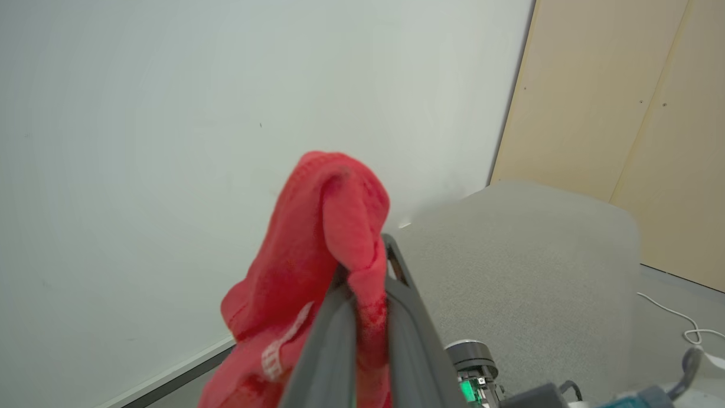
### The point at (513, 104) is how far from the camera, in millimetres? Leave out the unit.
1512

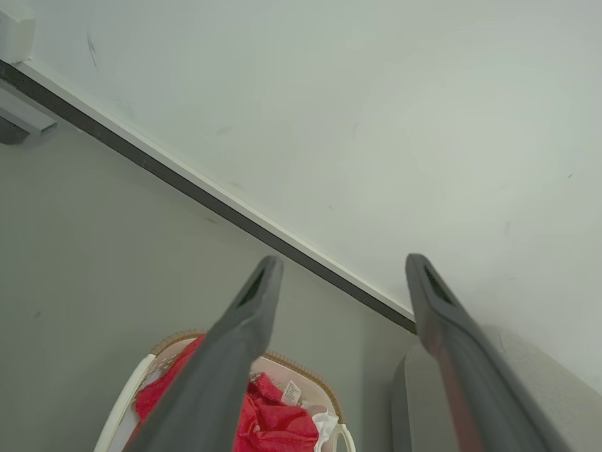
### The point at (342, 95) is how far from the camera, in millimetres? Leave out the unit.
579

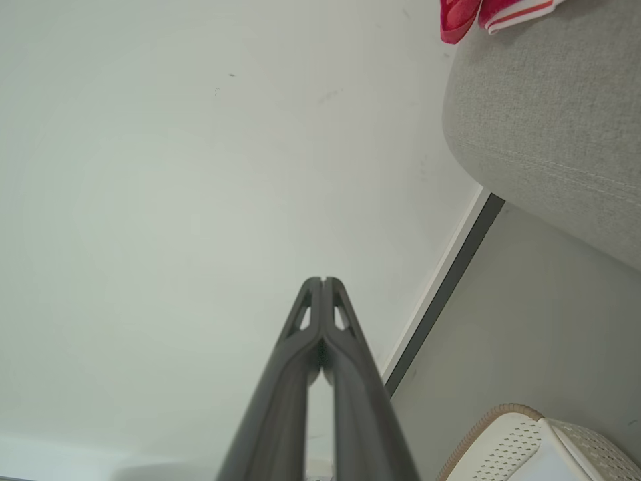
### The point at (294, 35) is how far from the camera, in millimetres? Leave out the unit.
548

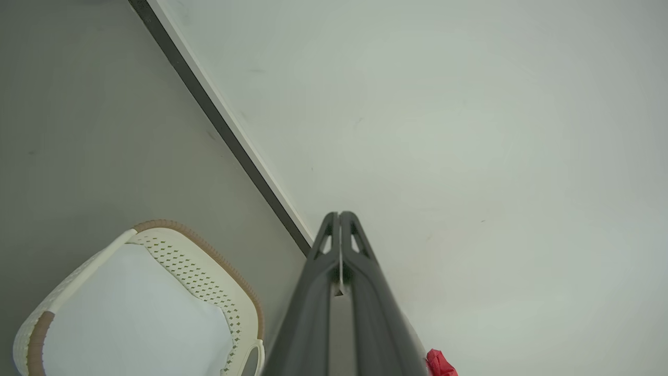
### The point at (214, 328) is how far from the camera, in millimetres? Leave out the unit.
475

